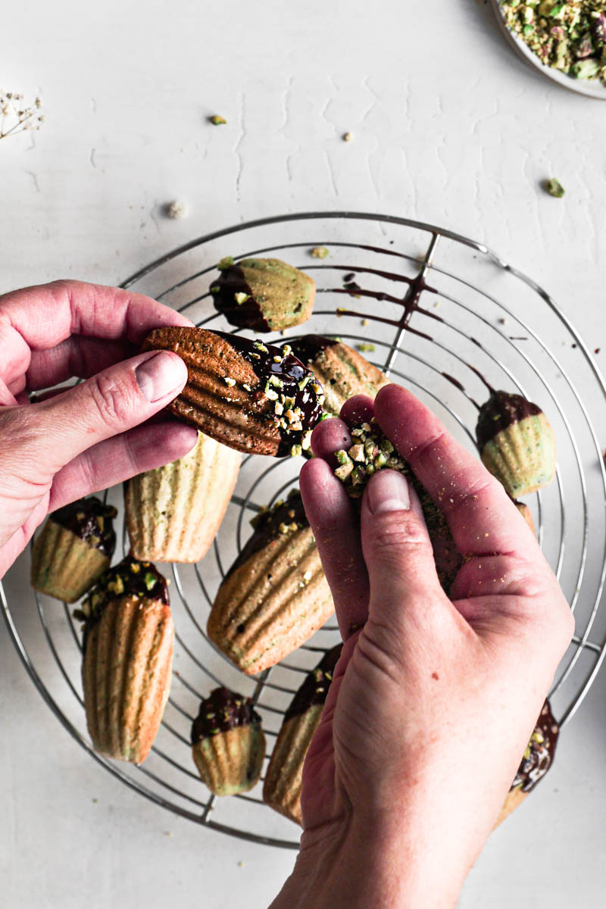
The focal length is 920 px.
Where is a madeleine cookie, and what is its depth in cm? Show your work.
Position in the image: (126, 658)
Opposite edges: (121, 760), (130, 556)
Size in pixels = √((130 - 121)² + (760 - 556)²) = 204 px
Actual size ≈ 7.7 cm
Distance = focal length × actual size / size in pixels = 920 × 7.7 / 204 = 34.7 cm
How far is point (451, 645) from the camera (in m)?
0.237
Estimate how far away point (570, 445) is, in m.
0.393
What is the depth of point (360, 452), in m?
0.275
